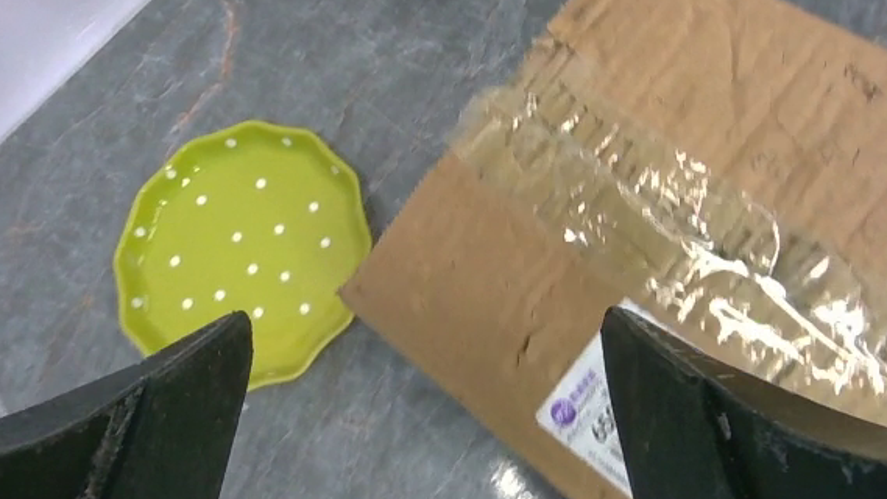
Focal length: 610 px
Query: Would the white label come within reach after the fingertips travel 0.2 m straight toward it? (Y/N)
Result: Y
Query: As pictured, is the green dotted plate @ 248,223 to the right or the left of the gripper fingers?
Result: left
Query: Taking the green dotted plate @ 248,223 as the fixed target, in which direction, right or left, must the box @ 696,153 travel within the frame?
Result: left
